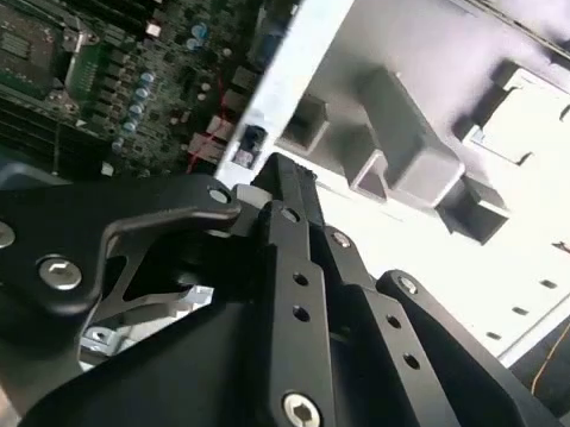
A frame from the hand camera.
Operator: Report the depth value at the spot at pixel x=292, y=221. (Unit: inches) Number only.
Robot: 4.7
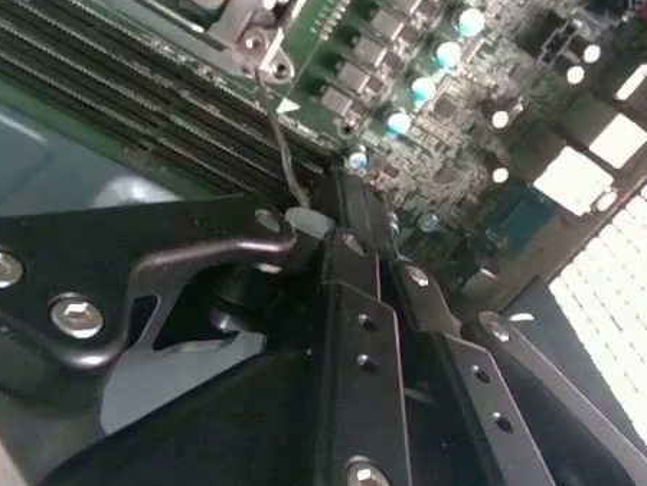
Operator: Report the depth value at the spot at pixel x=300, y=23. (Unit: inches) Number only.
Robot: 7.7
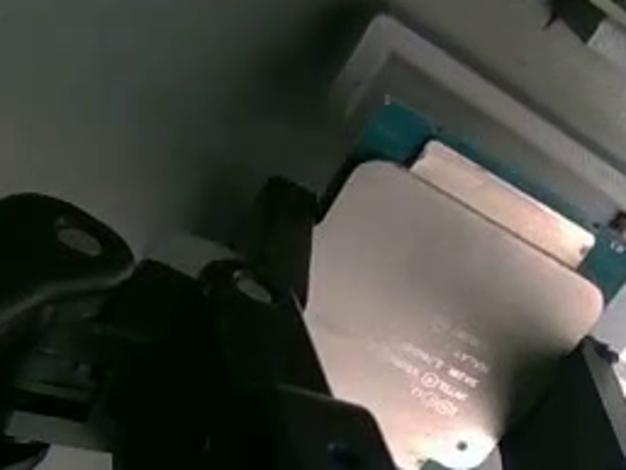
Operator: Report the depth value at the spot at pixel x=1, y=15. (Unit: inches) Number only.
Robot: 6.5
